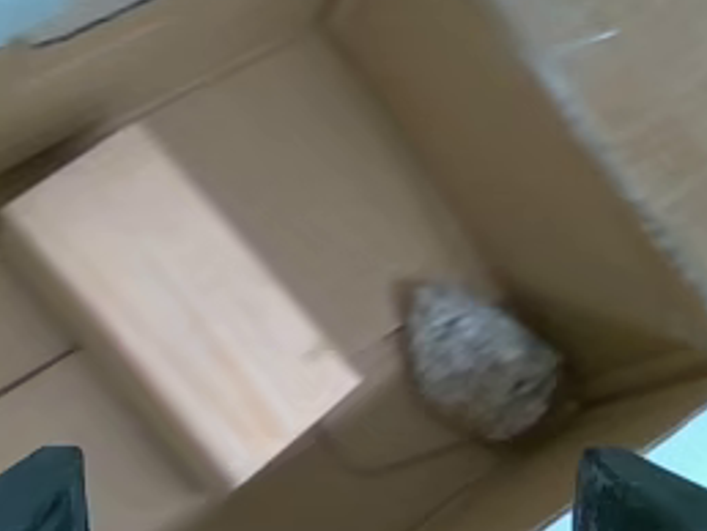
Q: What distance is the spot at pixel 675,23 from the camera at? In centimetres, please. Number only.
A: 34.6
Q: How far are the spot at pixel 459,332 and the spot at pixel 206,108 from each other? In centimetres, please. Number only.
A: 13.3
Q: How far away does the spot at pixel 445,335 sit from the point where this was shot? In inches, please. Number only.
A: 16.3
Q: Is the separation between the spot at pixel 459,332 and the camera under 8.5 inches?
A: No.
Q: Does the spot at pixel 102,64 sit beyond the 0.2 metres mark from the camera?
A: Yes.
